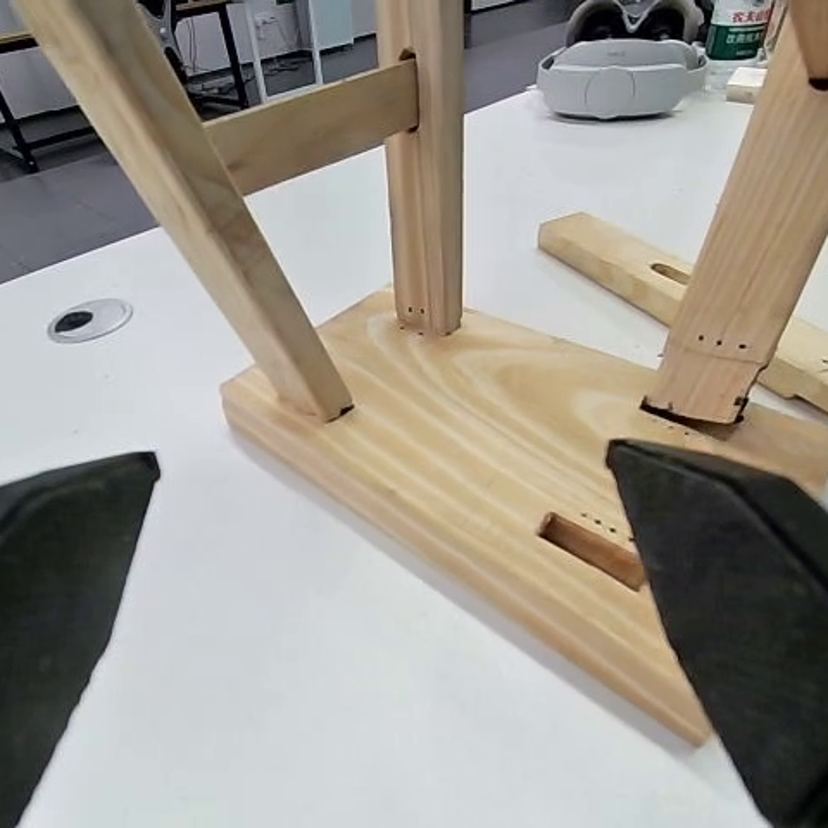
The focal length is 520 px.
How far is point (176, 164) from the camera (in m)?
0.160
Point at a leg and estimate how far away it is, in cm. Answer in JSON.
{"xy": [423, 26], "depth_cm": 21.3}
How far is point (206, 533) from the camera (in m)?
0.232
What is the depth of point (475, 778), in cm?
15.8
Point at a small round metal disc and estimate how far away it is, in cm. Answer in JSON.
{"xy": [90, 319], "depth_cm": 38.1}
